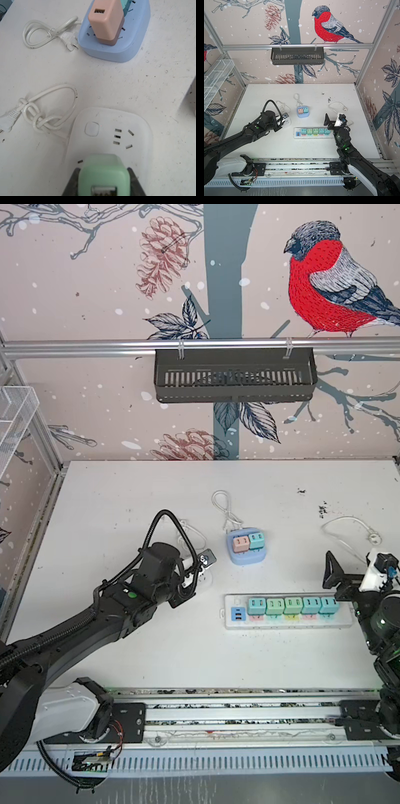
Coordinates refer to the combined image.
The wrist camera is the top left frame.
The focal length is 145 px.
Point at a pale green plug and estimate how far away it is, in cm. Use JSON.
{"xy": [103, 189], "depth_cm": 7.1}
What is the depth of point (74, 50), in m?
0.265
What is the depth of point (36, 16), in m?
0.343
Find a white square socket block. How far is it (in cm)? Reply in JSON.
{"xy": [111, 131], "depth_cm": 16.6}
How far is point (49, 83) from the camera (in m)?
0.266
